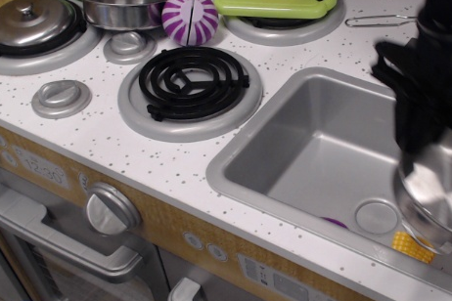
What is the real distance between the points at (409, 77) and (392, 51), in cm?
2.2
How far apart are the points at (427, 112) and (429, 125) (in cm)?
1.0
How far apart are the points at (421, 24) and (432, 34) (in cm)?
1.0
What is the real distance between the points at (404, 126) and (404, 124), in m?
0.002
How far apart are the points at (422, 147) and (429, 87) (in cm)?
5.0
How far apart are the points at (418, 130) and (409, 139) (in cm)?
3.1
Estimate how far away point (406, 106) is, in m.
0.410
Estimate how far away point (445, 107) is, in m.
0.395
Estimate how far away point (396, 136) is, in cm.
43.6
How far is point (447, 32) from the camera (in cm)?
35.2
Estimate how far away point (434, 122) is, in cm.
39.7
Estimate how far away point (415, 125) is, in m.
0.436
